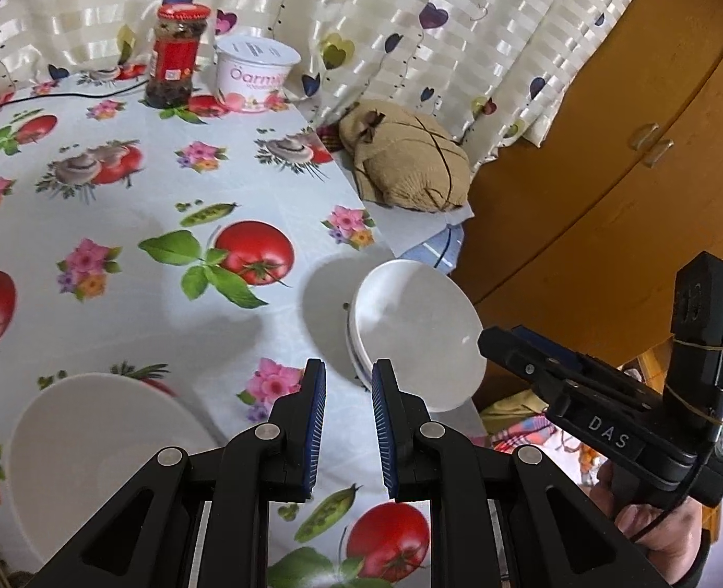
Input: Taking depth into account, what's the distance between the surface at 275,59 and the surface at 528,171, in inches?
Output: 28.7 in
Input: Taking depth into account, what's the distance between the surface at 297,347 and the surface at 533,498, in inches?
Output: 7.8 in
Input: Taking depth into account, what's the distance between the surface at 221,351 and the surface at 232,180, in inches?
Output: 6.9 in
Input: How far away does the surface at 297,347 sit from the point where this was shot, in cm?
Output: 23.2 cm
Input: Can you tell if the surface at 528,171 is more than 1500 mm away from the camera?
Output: no
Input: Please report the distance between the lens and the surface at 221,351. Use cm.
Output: 20.3 cm
